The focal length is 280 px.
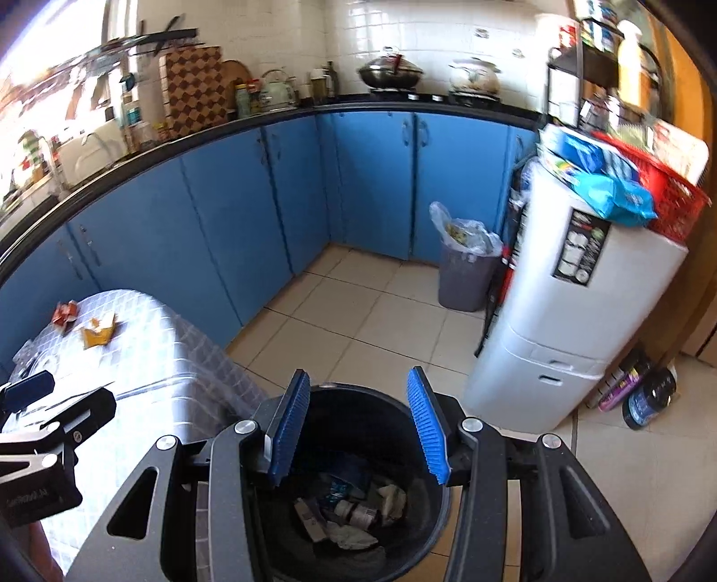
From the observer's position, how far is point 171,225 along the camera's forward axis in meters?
0.629

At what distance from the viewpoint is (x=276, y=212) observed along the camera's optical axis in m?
1.032

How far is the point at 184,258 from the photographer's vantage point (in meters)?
0.708

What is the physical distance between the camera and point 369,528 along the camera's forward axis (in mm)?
323

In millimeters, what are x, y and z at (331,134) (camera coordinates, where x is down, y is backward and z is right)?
(-770, -1070, -120)

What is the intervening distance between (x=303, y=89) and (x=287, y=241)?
92.4 centimetres

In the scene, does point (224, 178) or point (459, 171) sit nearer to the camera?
point (224, 178)

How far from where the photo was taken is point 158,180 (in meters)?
0.539

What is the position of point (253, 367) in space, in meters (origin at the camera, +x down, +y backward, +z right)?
(0.231, -0.945, -0.383)

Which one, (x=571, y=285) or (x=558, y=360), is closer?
(x=571, y=285)

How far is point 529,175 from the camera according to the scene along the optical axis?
509 millimetres

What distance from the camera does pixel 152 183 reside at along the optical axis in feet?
1.718

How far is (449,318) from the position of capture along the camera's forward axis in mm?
1090

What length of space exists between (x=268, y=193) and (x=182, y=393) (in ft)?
3.024

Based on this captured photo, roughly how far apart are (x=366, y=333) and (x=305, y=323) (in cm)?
25.4

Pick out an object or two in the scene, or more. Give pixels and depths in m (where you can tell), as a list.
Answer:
- yellow wrapper [97,334]
- black bin [403,542]
- white appliance [560,323]: 0.438 m
- plastic liner [482,242]: 0.916 m

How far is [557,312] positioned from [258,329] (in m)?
1.030

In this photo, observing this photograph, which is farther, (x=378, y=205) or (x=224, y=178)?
(x=378, y=205)
